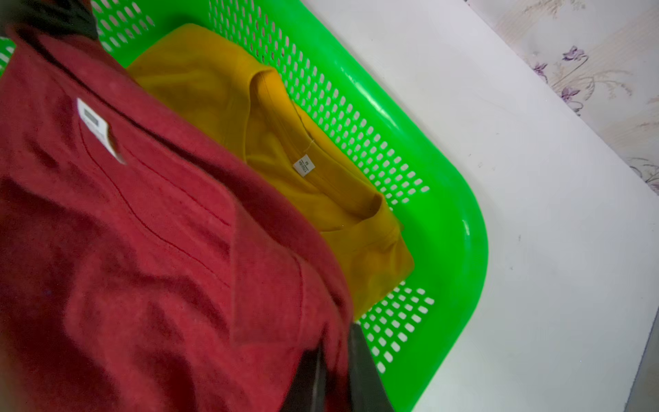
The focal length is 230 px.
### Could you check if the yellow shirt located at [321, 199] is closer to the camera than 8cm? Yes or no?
No

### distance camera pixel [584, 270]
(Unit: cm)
The depth is 28.7cm.

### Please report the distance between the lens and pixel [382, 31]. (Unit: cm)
That's 29.0cm.

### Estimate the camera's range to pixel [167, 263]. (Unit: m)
Looks like 0.139m.

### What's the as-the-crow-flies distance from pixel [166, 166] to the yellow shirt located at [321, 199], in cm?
Looks like 11.6cm.

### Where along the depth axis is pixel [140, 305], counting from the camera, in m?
I'd say 0.133m.

